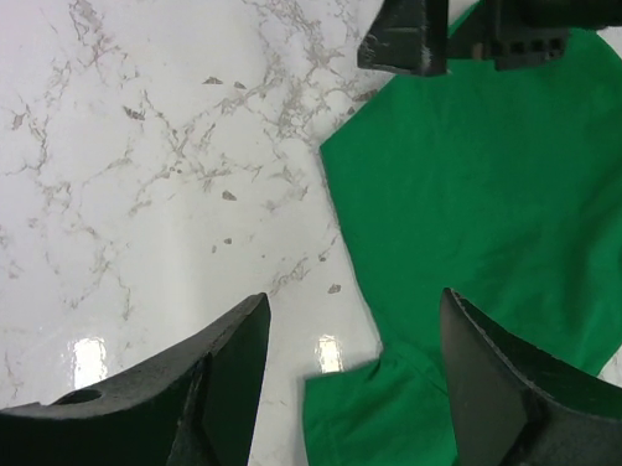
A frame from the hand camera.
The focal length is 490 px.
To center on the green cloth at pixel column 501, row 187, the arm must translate right.
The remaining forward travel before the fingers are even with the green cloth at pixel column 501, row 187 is 0.24 m.
